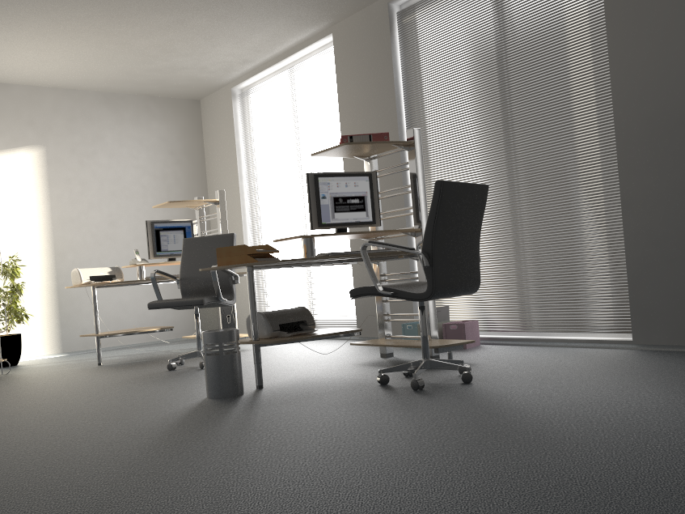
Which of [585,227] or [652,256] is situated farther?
[585,227]

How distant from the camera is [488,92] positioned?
5.51 m

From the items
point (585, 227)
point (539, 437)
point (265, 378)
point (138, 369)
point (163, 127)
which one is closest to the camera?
point (539, 437)

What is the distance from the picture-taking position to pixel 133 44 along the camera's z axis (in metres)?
6.88

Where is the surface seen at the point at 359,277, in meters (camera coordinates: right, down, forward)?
(0.16, 0.19, 6.74)

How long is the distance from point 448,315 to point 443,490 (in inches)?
147

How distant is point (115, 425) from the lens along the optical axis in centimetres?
334

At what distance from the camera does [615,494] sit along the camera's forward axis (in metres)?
1.83

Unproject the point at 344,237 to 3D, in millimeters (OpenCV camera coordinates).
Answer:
(10, -130, 4850)

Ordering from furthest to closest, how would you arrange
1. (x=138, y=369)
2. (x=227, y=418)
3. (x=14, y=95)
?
(x=14, y=95)
(x=138, y=369)
(x=227, y=418)

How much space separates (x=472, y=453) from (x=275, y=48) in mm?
5849

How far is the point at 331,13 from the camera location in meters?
6.55

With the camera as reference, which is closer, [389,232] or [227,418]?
[227,418]

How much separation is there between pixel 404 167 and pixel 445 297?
8.77 feet

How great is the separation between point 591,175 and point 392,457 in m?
3.15

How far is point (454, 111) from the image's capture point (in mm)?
5786

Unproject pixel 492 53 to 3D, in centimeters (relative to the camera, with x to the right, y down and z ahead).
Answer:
(113, -153, 546)

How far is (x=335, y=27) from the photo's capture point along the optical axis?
684 cm

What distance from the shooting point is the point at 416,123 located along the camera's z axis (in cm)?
614

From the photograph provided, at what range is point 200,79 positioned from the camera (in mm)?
8226

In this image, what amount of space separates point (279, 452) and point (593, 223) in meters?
3.12

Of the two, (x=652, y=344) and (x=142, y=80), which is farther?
(x=142, y=80)

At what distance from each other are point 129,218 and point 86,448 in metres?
5.86
